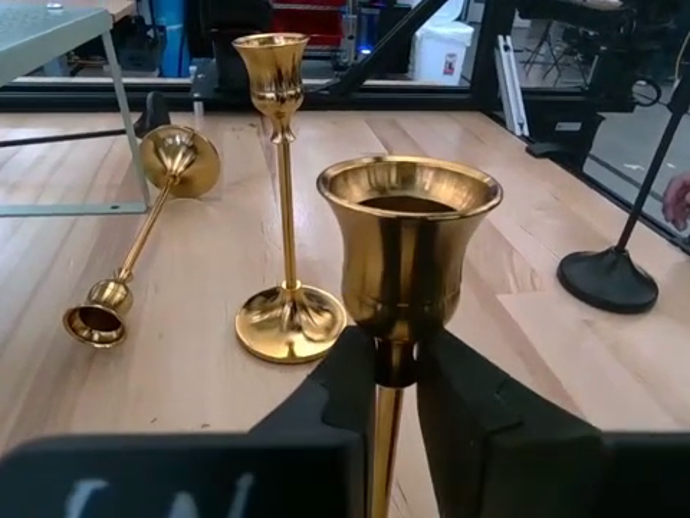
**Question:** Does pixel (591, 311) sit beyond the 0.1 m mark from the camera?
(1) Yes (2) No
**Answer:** 1

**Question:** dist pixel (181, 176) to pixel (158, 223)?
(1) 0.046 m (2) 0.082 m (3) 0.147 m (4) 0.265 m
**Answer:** 1

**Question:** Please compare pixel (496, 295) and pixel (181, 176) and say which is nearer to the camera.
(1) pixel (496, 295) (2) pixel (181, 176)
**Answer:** 1

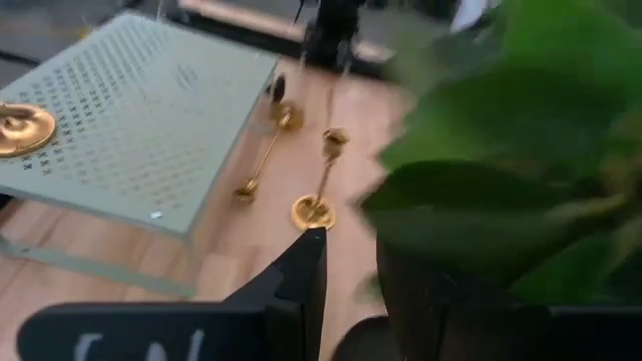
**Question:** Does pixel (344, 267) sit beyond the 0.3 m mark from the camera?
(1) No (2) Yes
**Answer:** 2

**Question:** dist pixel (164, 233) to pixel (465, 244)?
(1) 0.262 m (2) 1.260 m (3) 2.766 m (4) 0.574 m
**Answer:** 1

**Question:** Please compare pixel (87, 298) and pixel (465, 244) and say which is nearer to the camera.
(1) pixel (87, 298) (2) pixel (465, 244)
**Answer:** 2

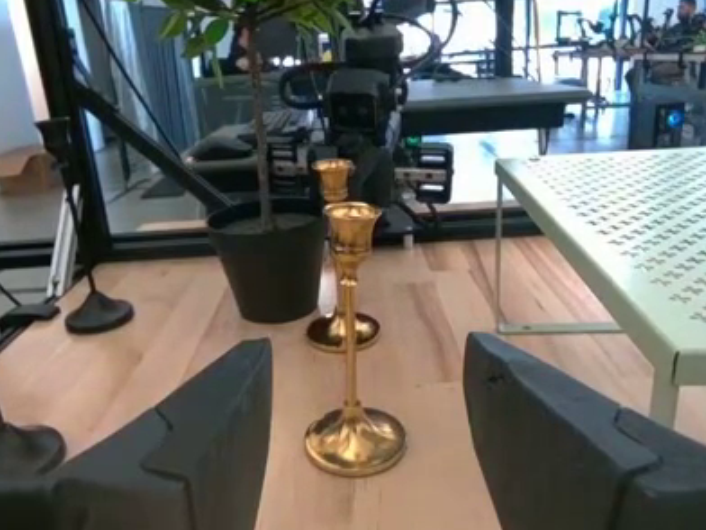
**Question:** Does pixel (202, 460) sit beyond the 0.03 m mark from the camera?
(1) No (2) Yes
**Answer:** 2

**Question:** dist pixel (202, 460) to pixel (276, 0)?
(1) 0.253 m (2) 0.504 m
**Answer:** 2

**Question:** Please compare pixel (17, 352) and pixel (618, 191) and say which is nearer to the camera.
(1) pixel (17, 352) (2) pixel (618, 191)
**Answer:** 2

